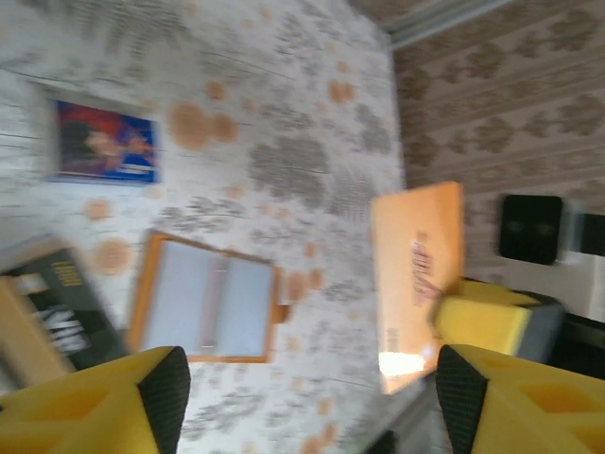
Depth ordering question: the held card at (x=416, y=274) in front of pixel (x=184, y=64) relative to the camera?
yes
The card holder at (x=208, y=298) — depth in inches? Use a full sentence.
The image puts the card holder at (x=208, y=298) at a depth of 13.4 inches.
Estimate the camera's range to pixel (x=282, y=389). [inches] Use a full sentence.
The image puts pixel (x=282, y=389) at a depth of 16.5 inches.
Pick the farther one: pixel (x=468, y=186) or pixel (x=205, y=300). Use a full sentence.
Depth comparison of pixel (x=468, y=186) and pixel (x=205, y=300): the farther is pixel (x=468, y=186).
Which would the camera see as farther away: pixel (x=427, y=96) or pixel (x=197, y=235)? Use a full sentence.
Seen from the camera, of pixel (x=427, y=96) and pixel (x=197, y=235) the further one is pixel (x=427, y=96).
